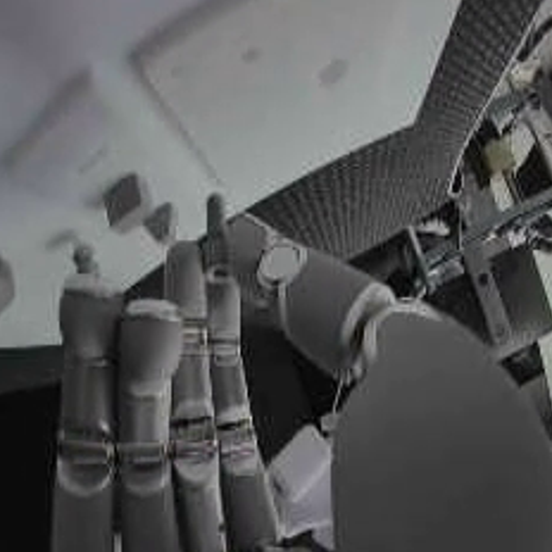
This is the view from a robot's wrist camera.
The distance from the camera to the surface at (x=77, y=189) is 14.6 centimeters.
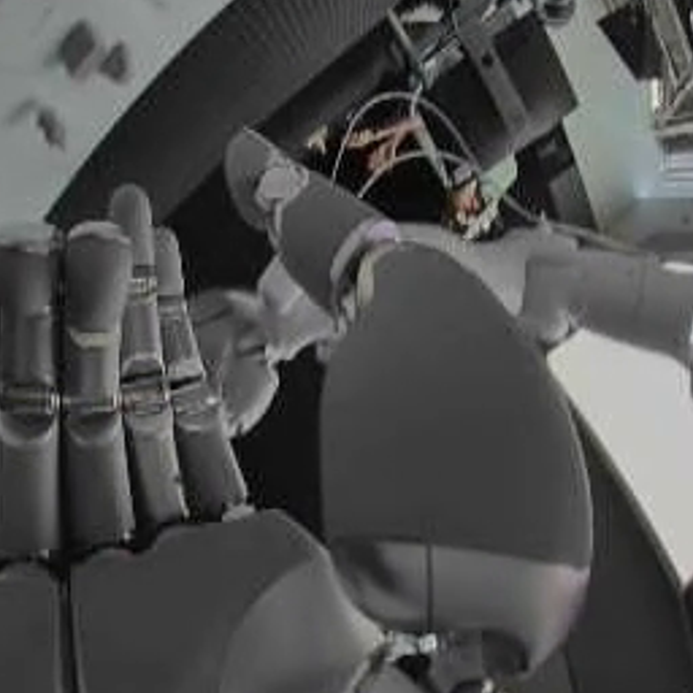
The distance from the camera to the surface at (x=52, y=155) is 19.1 centimeters.
